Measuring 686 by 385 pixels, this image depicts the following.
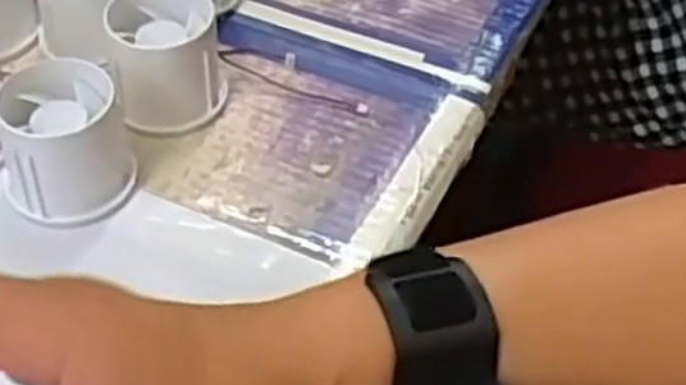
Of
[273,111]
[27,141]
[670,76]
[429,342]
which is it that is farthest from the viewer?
[670,76]

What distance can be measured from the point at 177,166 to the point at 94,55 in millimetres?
75

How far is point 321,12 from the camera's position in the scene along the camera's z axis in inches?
20.55

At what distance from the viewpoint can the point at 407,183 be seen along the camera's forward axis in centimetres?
43.9

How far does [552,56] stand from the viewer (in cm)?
81.9

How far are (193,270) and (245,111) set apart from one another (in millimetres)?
98

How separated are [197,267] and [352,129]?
4.18 inches

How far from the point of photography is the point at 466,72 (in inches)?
19.34

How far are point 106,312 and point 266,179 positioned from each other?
19.0 cm

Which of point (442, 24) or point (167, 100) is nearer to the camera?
point (167, 100)

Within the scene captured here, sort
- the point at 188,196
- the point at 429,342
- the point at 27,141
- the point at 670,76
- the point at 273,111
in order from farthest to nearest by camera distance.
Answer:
the point at 670,76
the point at 273,111
the point at 188,196
the point at 27,141
the point at 429,342

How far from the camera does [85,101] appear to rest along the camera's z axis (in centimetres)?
41.5

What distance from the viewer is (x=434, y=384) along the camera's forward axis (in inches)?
12.03

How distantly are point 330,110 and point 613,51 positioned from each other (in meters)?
0.393

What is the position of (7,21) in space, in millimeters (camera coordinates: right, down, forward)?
(-171, -87, 479)

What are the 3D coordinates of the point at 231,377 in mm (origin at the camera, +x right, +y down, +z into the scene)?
(-32, 52, 272)

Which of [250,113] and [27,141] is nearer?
[27,141]

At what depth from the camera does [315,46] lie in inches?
19.82

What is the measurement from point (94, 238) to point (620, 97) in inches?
20.45

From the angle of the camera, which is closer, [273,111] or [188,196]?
[188,196]

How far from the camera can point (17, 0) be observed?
1.570 feet

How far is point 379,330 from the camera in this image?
303 mm

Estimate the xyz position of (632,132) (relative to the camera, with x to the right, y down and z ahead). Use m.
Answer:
(0.233, -0.049, 0.815)
